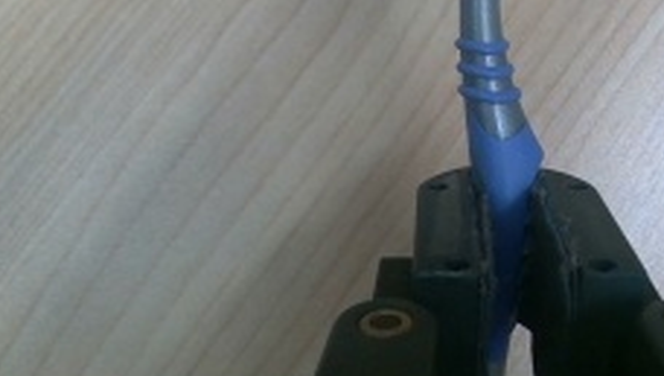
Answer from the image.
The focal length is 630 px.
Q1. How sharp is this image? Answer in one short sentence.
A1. The image is rather soft and slightly blurry.

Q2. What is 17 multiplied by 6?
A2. It's 102.

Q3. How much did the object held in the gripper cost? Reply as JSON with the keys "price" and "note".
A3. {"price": null, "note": "The photo doesn't show what it cost, so I can't tell."}

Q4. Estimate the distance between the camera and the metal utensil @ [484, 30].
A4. Around 9.3 cm.

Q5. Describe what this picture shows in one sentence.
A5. A dark gripper holds a slim blue and grey object with raised blue rings above a surface with a light wood grain.

